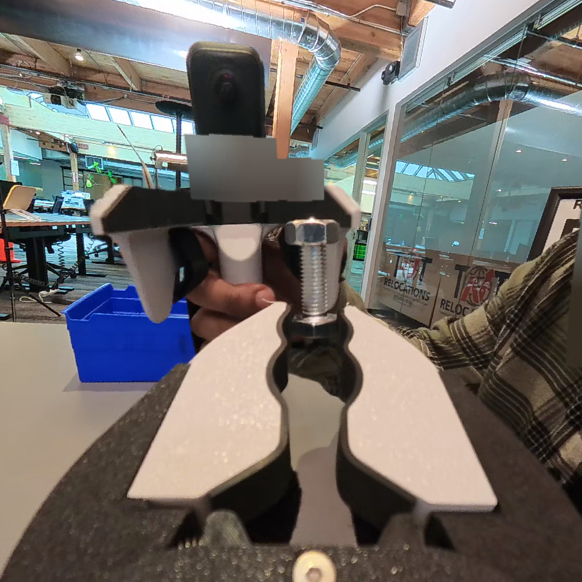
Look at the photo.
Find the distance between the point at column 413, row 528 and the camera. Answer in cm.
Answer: 5.2 cm from the camera.
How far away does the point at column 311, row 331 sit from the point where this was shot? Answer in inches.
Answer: The camera is 4.9 in from the point at column 311, row 331.
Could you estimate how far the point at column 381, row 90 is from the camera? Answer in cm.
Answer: About 443.5 cm from the camera.
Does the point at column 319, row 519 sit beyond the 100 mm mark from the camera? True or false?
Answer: True
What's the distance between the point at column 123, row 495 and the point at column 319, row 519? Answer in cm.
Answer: About 27.6 cm.
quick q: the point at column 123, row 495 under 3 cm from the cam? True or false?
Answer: False
